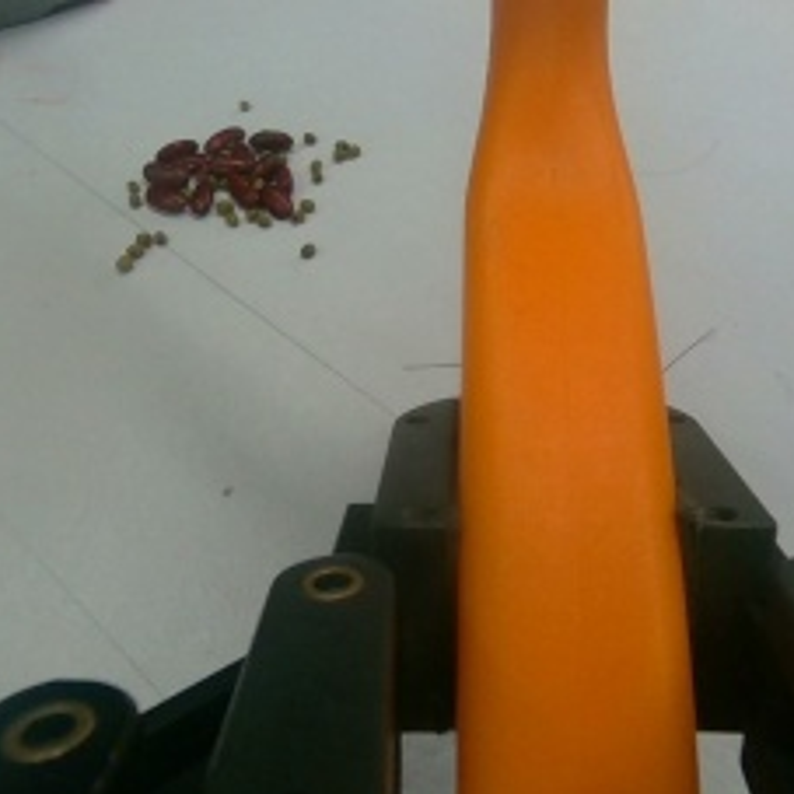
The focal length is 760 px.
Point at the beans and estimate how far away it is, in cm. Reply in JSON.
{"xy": [222, 169], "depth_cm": 27.4}
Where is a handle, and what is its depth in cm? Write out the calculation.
Pixel: (561, 351)
Opposite edges: (460, 424), (666, 417)
Span in pixels = √((666 − 460)² + (424 − 417)²) = 206 px
Physical span ≈ 2.4 cm
Distance = focal length × physical span / span in pixels = 760 × 2.4 / 206 = 8.9 cm
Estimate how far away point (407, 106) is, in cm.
30.6
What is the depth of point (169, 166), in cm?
27.6
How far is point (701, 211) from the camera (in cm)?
27.4
